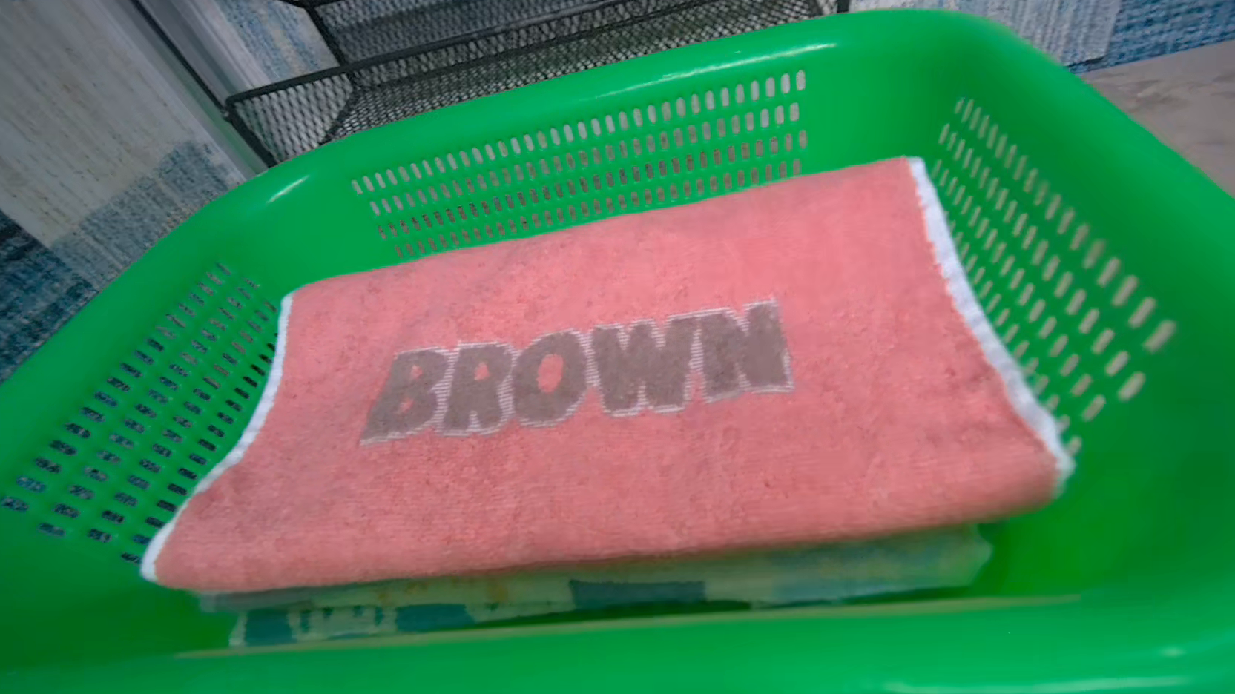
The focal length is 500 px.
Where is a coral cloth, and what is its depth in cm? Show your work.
Location: (733, 371)
Edges: (232, 449), (992, 331)
Apparent size = √((992 - 232)² + (449 - 331)²) = 769 px
True size ≈ 25.8 cm
Depth = focal length × true size / apparent size = 500 × 25.8 / 769 = 16.8 cm
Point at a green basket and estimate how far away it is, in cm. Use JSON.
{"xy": [1213, 559], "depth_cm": 8.3}
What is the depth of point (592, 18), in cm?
34.1
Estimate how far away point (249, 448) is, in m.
0.18
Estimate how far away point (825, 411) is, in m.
0.14
